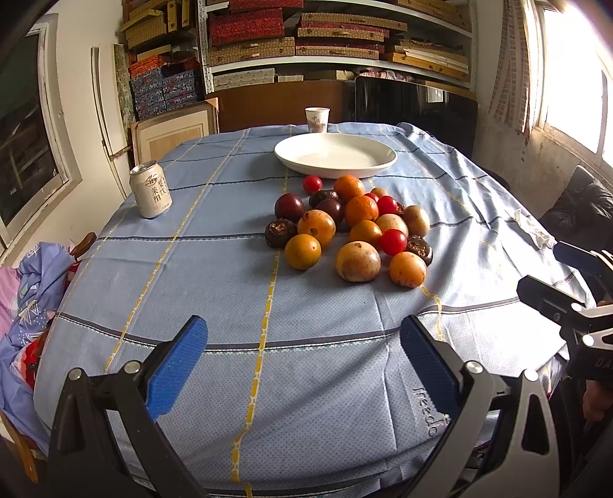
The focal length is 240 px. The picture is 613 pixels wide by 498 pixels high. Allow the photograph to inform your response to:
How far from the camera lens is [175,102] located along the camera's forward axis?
3.989 feet

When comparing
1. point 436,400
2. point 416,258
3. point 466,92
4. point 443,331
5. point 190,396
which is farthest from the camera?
point 466,92

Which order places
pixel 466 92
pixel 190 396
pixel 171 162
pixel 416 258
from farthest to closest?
1. pixel 466 92
2. pixel 171 162
3. pixel 416 258
4. pixel 190 396

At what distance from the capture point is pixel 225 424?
127 millimetres

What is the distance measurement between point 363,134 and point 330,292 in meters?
0.64

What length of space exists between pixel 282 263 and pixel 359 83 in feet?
4.56

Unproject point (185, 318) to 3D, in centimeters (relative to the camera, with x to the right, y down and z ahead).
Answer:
(-11.8, 6.6, 20.9)

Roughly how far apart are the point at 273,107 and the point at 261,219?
128.6 centimetres

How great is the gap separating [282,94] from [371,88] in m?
0.55

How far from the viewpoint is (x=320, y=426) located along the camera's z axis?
0.12m

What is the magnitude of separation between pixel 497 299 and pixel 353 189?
0.808 ft

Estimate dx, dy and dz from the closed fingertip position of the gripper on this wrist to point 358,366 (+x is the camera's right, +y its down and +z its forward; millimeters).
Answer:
(41, 50, 27)

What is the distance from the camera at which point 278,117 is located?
131.9 centimetres

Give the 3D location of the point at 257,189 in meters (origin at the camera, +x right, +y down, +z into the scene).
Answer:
(-0.082, -0.113, 0.405)

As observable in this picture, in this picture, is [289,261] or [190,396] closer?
[190,396]

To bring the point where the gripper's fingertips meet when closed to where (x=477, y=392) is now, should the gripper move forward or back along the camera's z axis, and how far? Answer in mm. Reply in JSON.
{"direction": "back", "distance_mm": 82}

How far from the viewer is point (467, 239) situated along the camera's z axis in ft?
0.92

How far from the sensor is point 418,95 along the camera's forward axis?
114.8cm

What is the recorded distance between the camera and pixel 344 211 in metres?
0.30

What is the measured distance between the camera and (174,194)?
1.361ft

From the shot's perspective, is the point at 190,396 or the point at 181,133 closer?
the point at 190,396

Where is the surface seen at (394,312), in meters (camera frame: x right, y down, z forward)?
(0.085, 0.056, 0.203)

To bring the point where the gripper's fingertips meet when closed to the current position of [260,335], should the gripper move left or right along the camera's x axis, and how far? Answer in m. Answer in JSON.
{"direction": "left", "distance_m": 0.036}

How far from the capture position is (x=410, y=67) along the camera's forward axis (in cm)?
109.7

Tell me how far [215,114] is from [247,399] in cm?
153.2

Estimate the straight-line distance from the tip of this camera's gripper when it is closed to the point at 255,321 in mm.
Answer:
89

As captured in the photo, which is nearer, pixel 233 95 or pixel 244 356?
pixel 244 356
